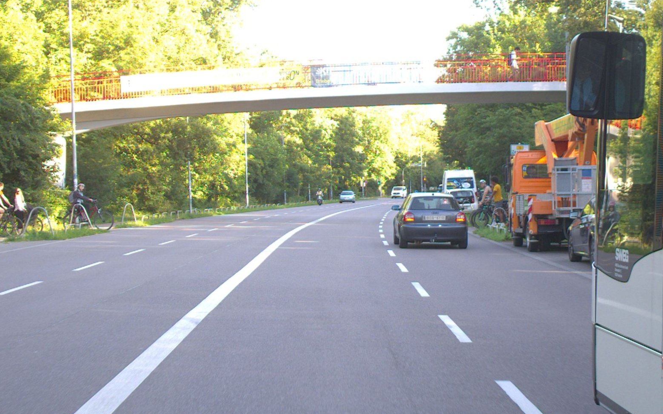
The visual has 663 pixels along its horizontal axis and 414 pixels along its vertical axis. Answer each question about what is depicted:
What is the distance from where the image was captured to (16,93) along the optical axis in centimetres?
5705

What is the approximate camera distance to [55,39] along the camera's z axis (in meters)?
70.9

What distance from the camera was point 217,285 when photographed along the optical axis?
22.2 metres

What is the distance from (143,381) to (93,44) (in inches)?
2512

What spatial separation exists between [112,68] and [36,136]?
53.6 feet

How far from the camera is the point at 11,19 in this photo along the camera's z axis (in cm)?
7016

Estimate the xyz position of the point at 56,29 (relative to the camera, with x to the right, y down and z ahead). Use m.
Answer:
(-13.48, -8.62, 71.42)

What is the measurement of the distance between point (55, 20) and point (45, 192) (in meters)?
18.4

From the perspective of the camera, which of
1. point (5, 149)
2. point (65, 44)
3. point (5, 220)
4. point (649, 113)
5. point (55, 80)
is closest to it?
point (649, 113)

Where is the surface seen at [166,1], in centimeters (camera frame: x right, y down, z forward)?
(-901, -1114, 7973)

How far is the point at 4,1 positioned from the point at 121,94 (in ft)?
52.5

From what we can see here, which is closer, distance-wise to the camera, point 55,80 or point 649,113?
point 649,113

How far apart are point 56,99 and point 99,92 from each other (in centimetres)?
1467

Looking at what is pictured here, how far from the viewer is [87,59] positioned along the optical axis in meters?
71.4

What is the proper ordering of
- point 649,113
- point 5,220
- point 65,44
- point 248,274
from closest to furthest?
point 649,113, point 248,274, point 5,220, point 65,44

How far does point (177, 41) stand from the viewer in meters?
78.1

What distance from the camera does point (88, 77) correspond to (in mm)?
73084

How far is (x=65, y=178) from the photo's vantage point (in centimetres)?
6049

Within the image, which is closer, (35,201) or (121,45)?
(35,201)

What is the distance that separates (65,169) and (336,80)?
43.3 feet

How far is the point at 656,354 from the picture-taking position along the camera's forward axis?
7.03m

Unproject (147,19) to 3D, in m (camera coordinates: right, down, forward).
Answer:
(-9.51, -9.61, 75.26)

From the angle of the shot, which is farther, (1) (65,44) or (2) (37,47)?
(1) (65,44)
